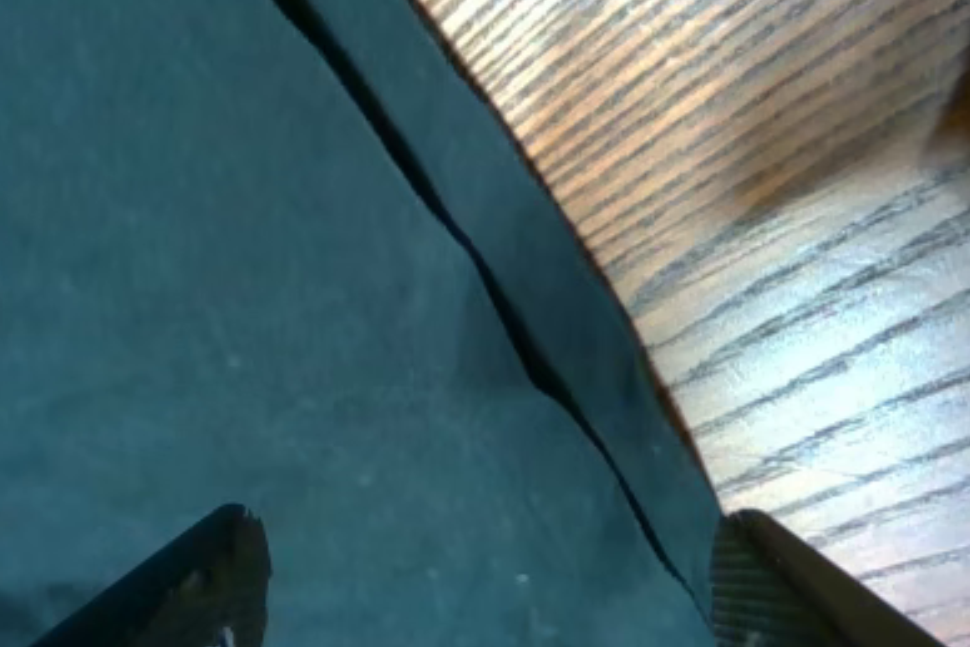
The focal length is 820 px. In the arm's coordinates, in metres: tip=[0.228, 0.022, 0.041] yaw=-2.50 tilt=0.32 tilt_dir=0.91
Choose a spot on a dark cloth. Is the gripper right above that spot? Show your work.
Dark cloth: pixel (139, 264)
Going straight down, the gripper lands at: (580, 320)
Gap right in the picture ≈ -0.093 m
Gap up in the picture ≈ -0.008 m (as if seen from straight overhead; perspective puts the point's pixel above the landing spot)
Picture right, in the arm's axes = (cos(yaw), sin(yaw)) = (cos(-2.50), sin(-2.50)) = (-0.801, -0.598)
Picture up, in the arm's axes = (-sin(yaw), cos(yaw)) = (0.598, -0.801)
Move = gap right × picture right + gap up × picture up = -0.093 × (-0.801, -0.598) + (-0.008) × (0.598, -0.801) = (0.070, 0.062) m
Goal = tip + move = (0.228, 0.022) + (0.070, 0.062) = (0.298, 0.084) m
Distance to move = √(0.070² + 0.062²) = 0.094 m
Lined up (within 0.02 m)? 0.094 ≥ 0.02, so no
